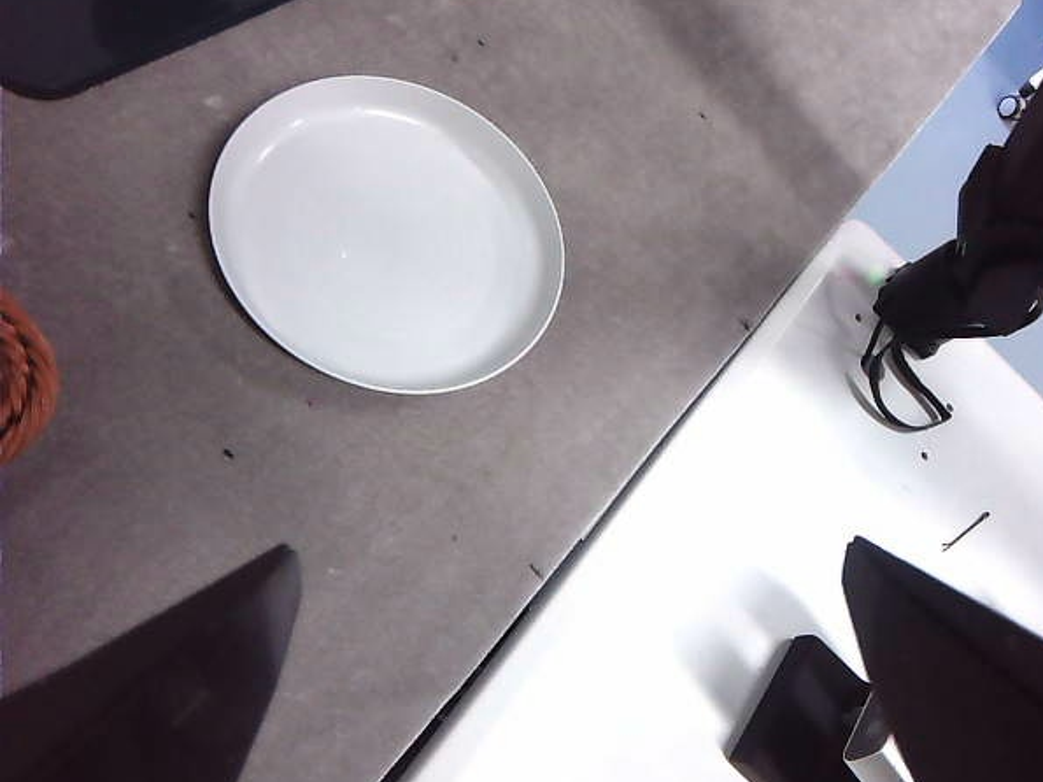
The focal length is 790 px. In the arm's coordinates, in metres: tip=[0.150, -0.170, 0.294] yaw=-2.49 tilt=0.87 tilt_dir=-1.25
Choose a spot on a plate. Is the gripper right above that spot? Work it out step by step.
Plate: pixel (388, 230)
Going straight down, the gripper lands at: (357, 689)
Error right in the picture ≈ -0.012 m (measured parallel to the ground, though from here the point appears right of the landing spot)
Error up in the picture ≈ 0.232 m
Picture right, in the arm's axes = (cos(yaw), sin(yaw)) = (cos(-2.49), sin(-2.49)) = (-0.795, -0.606)
Picture up, in the arm's axes = (-sin(yaw), cos(yaw)) = (0.606, -0.795)
Move = error right × picture right + error up × picture up = -0.012 × (-0.795, -0.606) + 0.232 × (0.606, -0.795) = (0.150, -0.177) m
Target = tip + move = (0.150, -0.170) + (0.150, -0.177) = (0.300, -0.347) m
Length of the move = √(0.150² + (-0.177)²) = 0.232 m
Lined up (within 0.02 m)? 0.232 ≥ 0.02, so no
